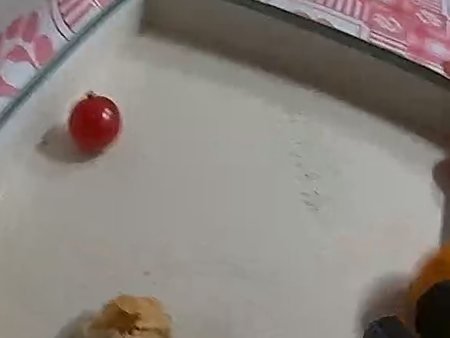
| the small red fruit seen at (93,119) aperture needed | 24 mm |
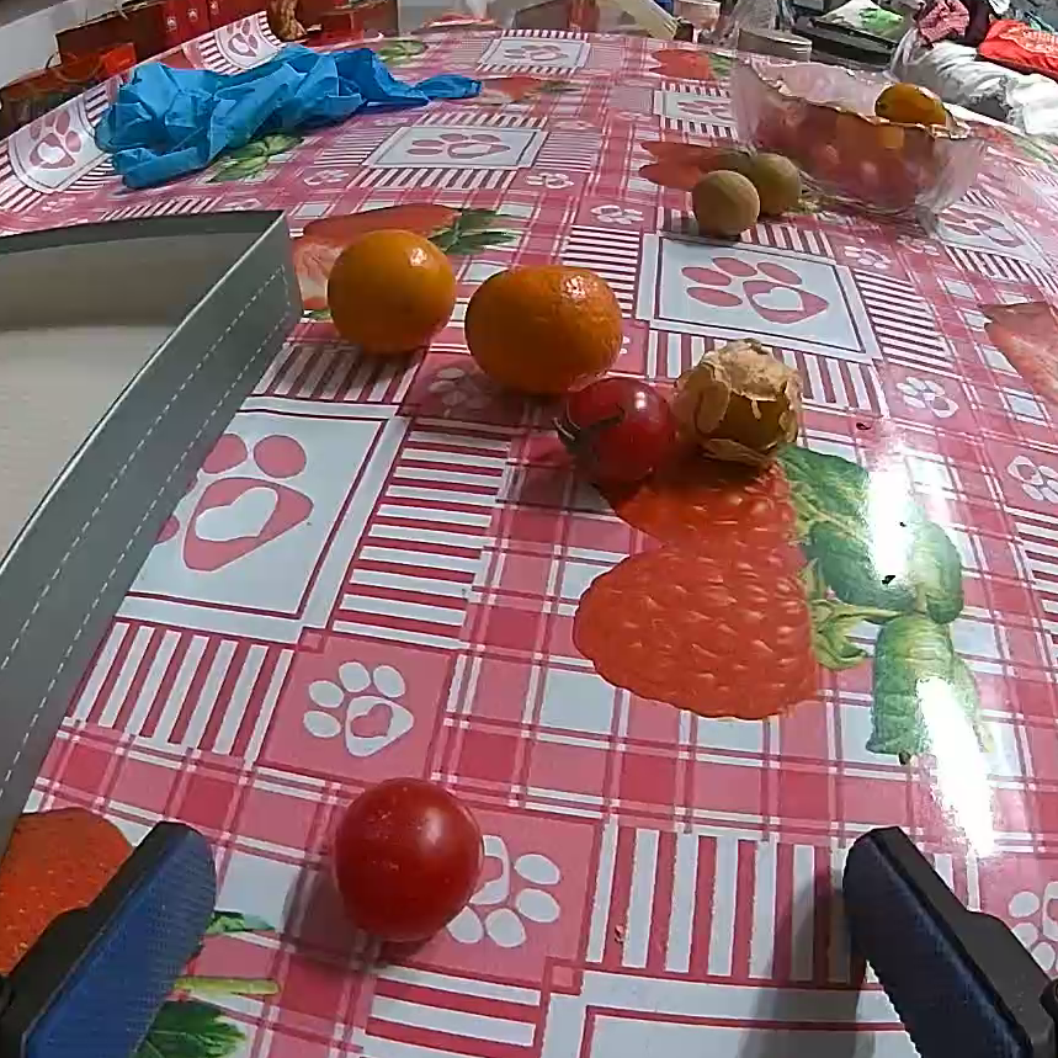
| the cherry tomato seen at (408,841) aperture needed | 21 mm |
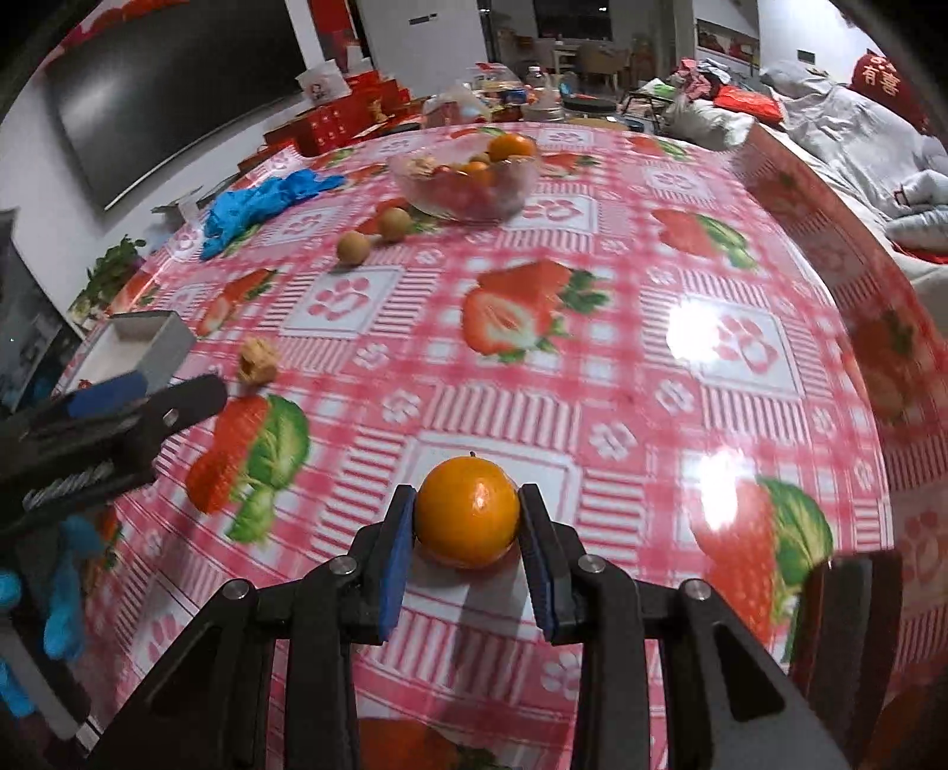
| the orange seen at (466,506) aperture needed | 32 mm |
